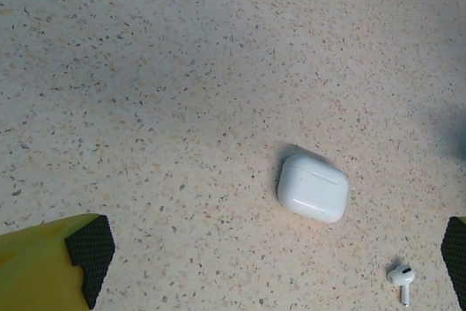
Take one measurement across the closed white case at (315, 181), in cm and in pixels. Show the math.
True size ≈ 4.3 cm
Edges: (304, 215), (322, 161)
Size in pixels = √((322 − 304)² + (215 − 161)²) = 57 px
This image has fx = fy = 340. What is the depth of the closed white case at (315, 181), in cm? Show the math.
Distance from the camera = focal length × true size / size in pixels = 340 × 4.3 / 57 = 25.6 cm
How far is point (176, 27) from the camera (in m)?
0.26
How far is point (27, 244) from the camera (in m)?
0.07
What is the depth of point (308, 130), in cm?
29.8
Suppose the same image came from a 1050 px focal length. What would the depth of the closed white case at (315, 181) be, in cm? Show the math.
Distance from the camera = focal length × true size / size in pixels = 1050 × 4.3 / 57 = 79.2 cm
